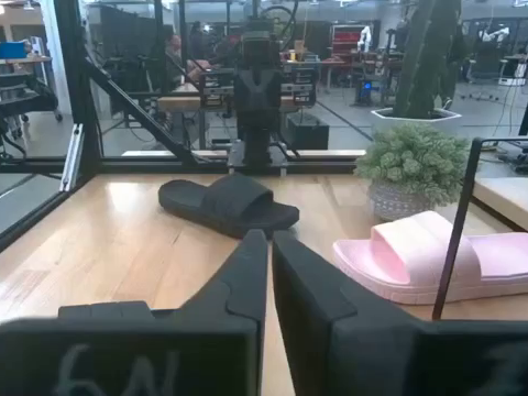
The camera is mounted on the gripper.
Input: Would denying that the pink slide at pixel <506, 264> is to the left of the textured footbed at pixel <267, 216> be a mistake?
Options: no | yes
Output: no
Input: If a person looks straight into the lens, is the pink slide at pixel <506, 264> on their left side relative to the textured footbed?
Options: yes | no
Output: yes
